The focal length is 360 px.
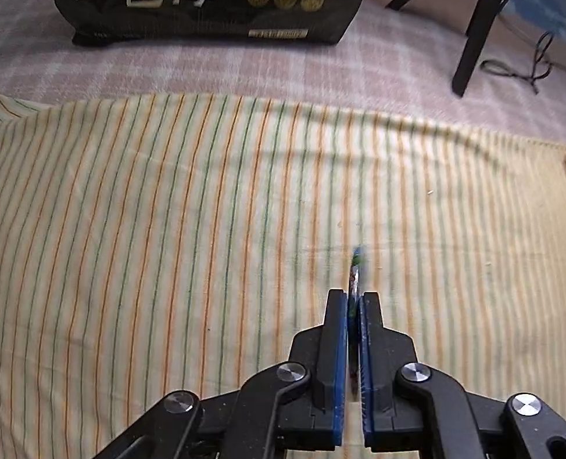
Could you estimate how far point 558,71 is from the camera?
34.4 cm

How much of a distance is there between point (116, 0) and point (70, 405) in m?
0.256

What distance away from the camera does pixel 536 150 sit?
266mm

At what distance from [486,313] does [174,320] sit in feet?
0.610

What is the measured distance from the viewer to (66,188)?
186 millimetres

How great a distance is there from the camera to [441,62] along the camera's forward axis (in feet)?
0.959

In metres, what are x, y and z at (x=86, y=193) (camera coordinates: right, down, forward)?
(-0.117, -0.019, 0.188)

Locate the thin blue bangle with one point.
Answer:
(356, 264)

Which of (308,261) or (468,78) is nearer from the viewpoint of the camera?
(308,261)

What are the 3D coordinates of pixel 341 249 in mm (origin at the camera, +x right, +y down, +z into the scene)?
(33, 11, 202)

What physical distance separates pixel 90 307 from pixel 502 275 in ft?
0.838

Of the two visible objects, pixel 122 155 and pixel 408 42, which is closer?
pixel 122 155

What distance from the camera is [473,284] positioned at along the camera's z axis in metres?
0.206

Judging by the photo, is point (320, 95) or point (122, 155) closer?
point (122, 155)

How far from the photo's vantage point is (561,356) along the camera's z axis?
0.192 meters

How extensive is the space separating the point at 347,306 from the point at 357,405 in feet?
0.295

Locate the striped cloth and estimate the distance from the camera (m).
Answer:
(117, 222), 0.187 m

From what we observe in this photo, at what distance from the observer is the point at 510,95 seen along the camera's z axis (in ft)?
0.964

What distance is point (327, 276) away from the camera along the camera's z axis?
195 mm
